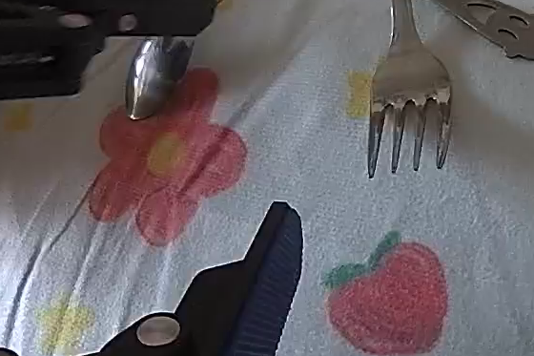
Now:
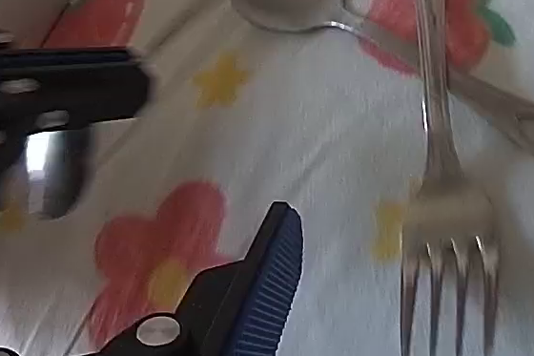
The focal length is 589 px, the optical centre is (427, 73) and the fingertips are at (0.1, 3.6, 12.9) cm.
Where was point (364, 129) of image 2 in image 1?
[340, 20]
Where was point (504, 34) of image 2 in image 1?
out of view
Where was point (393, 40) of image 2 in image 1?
out of view
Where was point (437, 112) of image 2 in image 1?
[401, 3]
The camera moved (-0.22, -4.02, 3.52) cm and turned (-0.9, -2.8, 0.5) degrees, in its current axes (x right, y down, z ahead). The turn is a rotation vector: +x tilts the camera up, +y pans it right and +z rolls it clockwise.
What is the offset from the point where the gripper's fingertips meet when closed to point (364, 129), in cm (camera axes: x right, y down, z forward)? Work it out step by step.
In image 1: (340, 20)
Lens distortion: small
With the camera's turn undone = (340, 20) rotated by (0.9, 2.8, -0.5) degrees = (369, 12)
Disparity in y = 12 − 129 = -117 px
Pixels from centre = 12 − 73 = -61 px
Depth = (focal length × move down − pixels from centre × move ahead) ÷ disparity = (589 × (-4.02) − (-61) × 3.52) ÷ (-117) = (-2367.78 − (-214.72)) ÷ (-117) = -2153.06 ÷ (-117) = 18.4 cm
Right of the camera = (x − centre x) × depth ÷ focal length = (364 − 427) × 18.4 ÷ 589 = -2.0 cm
Down from the camera = (y − centre y) × depth ÷ focal length = (129 − 73) × 18.4 ÷ 589 = 1.7 cm
Offset = (right, down, depth) − fingertips = (-2.0, 1.7, 18.4) − (0.1, 3.6, 12.9) = (-2.1, -1.9, 5.5) cm
Would closing now pinch that exact spot? no
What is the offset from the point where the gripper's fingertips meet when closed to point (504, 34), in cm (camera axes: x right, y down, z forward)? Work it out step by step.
In image 1: out of view, so can't triangulate
Estimated depth ≈ 19.0 cm
Right of the camera = (x − centre x) × depth ÷ focal length = (504 − 427) × 19.0 ÷ 589 = 2.5 cm
Down from the camera = (y − centre y) × depth ÷ focal length = (34 − 73) × 19.0 ÷ 589 = -1.3 cm
Offset = (right, down, depth) − fingertips = (2.5, -1.3, 19.0) − (0.1, 3.6, 12.9) = (2.4, -4.9, 6.1) cm
Would closing now pinch that exact spot? no
